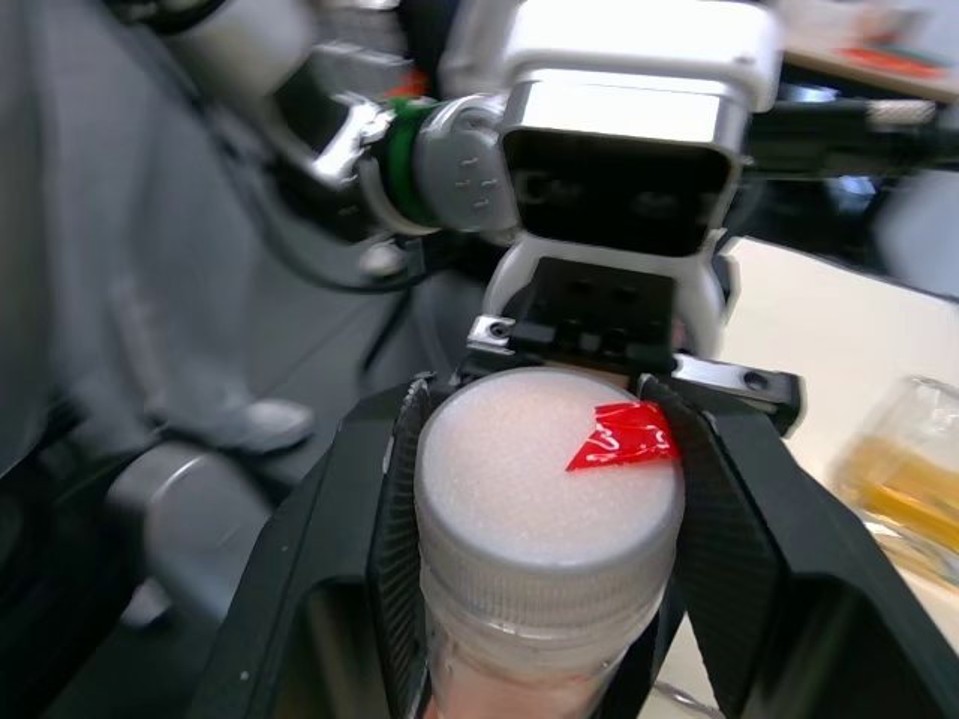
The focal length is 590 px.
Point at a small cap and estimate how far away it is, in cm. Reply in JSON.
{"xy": [544, 553], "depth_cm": 7.0}
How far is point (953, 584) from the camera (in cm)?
30.4
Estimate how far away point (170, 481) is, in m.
0.39
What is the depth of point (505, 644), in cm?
7.8
